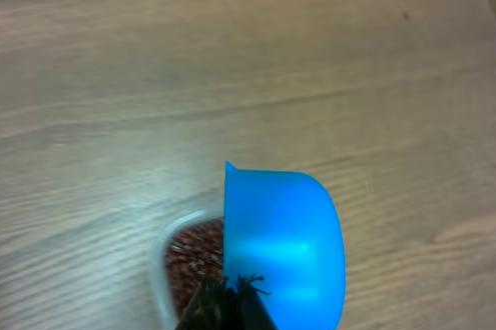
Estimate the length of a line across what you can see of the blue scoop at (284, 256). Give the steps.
Real size ≈ 4.3 cm
Edges: (223, 255), (344, 257)
Size in pixels = √((344 − 223)² + (257 − 255)²) = 121 px
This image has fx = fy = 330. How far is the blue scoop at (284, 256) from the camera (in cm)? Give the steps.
Distance from the camera = focal length × real size / size in pixels = 330 × 4.3 / 121 = 11.7 cm
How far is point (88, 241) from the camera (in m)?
0.31
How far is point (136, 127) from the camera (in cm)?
34.5
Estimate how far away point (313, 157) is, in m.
0.38
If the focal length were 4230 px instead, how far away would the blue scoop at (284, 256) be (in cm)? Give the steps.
Distance from the camera = focal length × real size / size in pixels = 4230 × 4.3 / 121 = 150.3 cm
